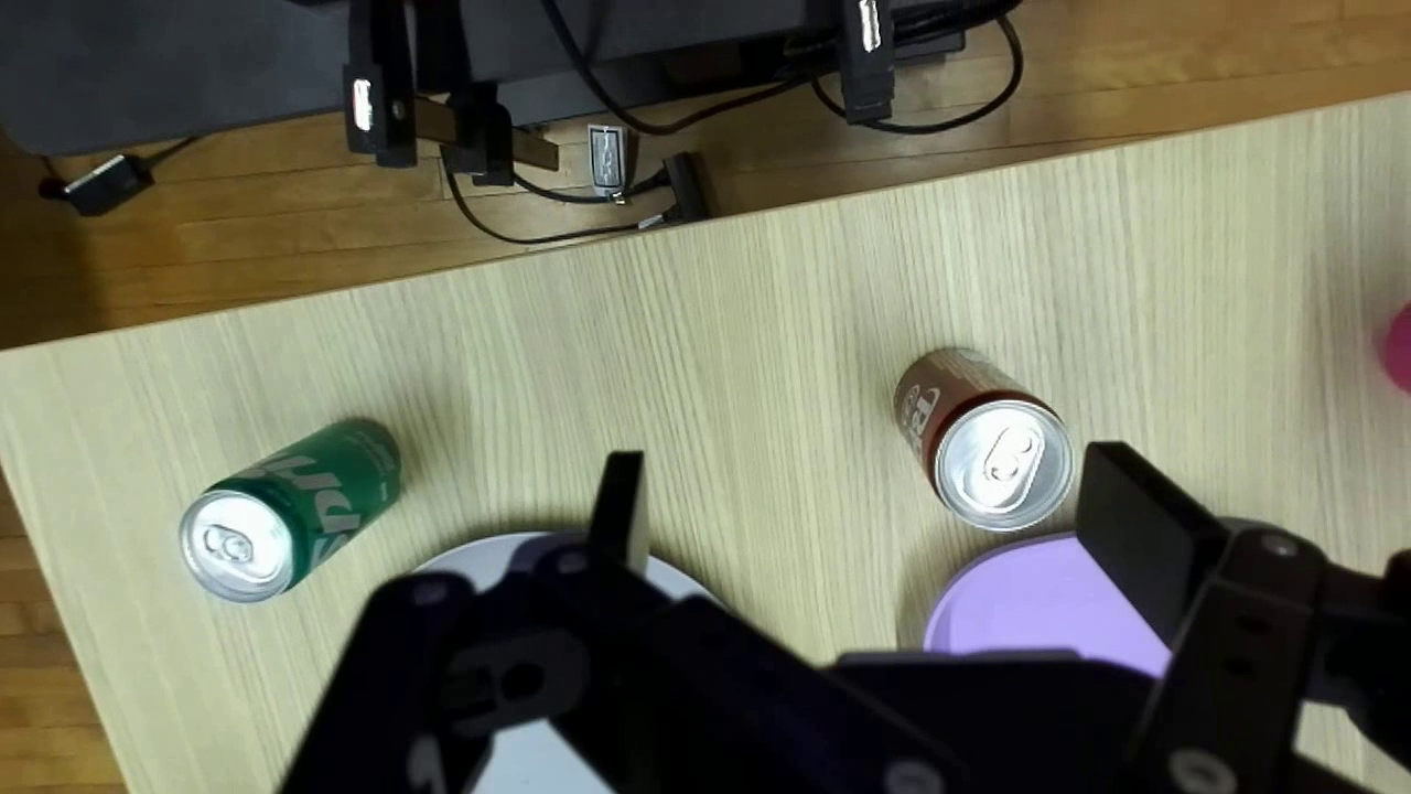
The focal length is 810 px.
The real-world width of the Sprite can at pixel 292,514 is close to 2.2 inches.
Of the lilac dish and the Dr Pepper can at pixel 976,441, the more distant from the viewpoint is the lilac dish.
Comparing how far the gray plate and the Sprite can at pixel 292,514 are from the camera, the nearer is the Sprite can.
